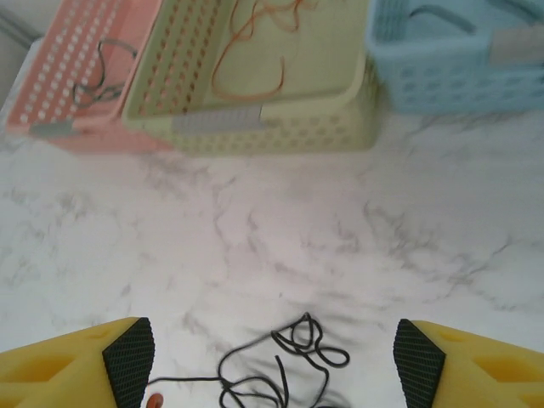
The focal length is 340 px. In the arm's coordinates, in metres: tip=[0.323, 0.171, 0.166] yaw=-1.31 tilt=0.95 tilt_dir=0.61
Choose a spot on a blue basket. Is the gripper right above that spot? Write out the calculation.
Blue basket: pixel (433, 65)
Where the gripper would land: (375, 346)
Gap right in the image ≈ 0.063 m
Gap up in the image ≈ 0.149 m
Image right, in the arm's axes = (cos(yaw), sin(yaw)) = (cos(-1.31), sin(-1.31)) = (0.258, -0.966)
Image up, in the arm's axes = (-sin(yaw), cos(yaw)) = (0.966, 0.258)
Move = gap right × image right + gap up × image up = 0.063 × (0.258, -0.966) + 0.149 × (0.966, 0.258) = (0.160, -0.022) m
Goal = tip + move = (0.323, 0.171) + (0.160, -0.022) = (0.483, 0.149) m
Length of the move = √(0.160² + (-0.022)²) = 0.162 m
Lined up (within 0.02 m)? 0.162 ≥ 0.02, so no
